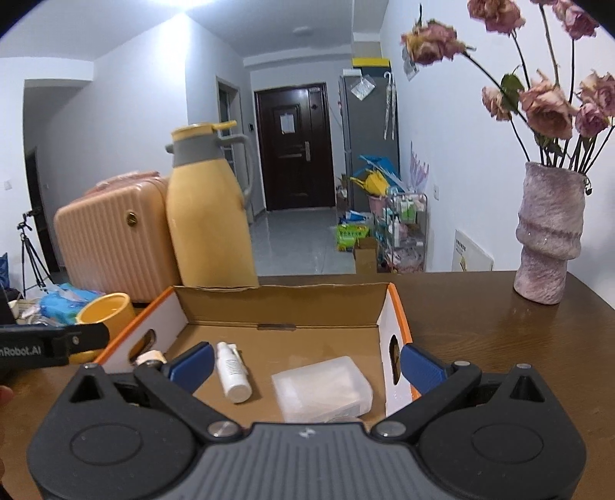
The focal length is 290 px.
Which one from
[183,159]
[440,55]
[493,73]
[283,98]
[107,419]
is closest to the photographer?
[107,419]

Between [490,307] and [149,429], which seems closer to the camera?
[149,429]

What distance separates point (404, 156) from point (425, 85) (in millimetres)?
962

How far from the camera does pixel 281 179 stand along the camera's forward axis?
177.75 inches

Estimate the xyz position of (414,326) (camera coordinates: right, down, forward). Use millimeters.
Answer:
(153, 70, 390)

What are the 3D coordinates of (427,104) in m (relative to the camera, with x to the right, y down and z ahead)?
(0.783, -1.141, 1.513)

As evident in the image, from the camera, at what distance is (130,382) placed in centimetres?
7.4

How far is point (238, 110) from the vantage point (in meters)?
3.556

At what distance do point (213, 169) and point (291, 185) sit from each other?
4.332 m

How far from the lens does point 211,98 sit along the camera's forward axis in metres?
2.686

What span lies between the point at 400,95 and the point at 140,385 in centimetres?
287.4

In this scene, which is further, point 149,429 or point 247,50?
point 247,50

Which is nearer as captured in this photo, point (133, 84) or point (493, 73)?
point (493, 73)

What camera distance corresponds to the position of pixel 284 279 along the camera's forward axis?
57.5 centimetres

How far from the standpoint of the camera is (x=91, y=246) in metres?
0.448

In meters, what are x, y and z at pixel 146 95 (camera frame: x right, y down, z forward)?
(-1.646, -1.852, 2.122)

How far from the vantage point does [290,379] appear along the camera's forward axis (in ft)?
0.846

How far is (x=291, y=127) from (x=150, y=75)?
8.321ft

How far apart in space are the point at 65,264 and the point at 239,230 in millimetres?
440

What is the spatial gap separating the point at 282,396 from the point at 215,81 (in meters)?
3.661

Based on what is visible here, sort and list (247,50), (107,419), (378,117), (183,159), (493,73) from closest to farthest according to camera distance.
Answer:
1. (107,419)
2. (183,159)
3. (493,73)
4. (378,117)
5. (247,50)

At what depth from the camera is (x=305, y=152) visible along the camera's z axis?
14.047ft

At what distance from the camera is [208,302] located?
1.369ft
